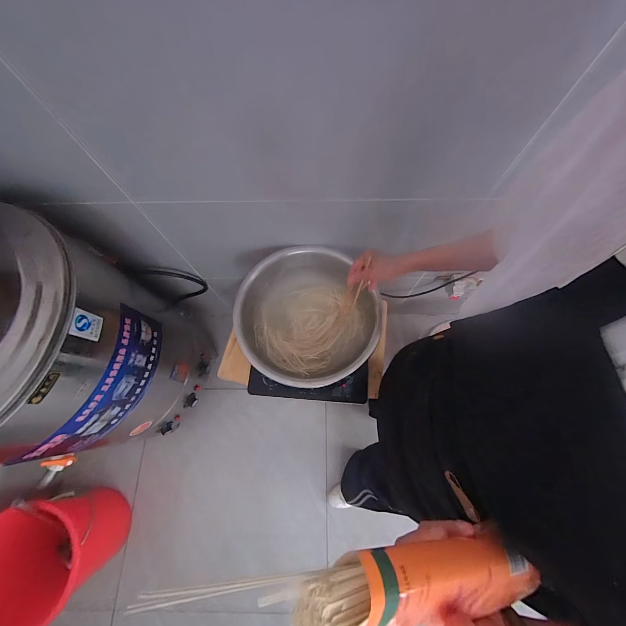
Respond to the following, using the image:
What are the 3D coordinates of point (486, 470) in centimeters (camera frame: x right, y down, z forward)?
(20.4, 18.5, 32.4)

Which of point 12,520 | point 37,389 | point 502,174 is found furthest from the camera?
point 12,520

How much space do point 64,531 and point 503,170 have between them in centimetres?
187.5

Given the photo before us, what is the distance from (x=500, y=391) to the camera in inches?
14.11

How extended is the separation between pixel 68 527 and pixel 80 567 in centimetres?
16.3

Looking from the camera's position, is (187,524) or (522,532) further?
(187,524)

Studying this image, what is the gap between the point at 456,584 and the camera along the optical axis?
204 millimetres

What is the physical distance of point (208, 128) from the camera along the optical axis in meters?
0.521

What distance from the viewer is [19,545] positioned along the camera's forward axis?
0.989 meters

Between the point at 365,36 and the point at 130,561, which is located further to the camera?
the point at 130,561

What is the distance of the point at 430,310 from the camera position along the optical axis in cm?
146.0

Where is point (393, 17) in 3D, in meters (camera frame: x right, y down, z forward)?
(0.102, -0.375, 0.350)

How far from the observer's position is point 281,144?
56.2cm

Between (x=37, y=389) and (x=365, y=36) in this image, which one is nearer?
(x=365, y=36)

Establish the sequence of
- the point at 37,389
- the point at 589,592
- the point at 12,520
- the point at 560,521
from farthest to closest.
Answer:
1. the point at 12,520
2. the point at 37,389
3. the point at 560,521
4. the point at 589,592

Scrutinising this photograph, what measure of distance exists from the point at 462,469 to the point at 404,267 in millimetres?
342

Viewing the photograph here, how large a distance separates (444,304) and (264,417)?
107.9 cm

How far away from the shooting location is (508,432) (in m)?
0.335

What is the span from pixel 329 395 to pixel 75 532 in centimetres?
119.4

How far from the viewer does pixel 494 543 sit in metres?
0.243

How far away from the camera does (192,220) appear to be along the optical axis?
28.78 inches

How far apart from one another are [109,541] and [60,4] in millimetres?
1645

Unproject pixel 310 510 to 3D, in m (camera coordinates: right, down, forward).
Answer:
(-0.010, 0.893, 1.246)
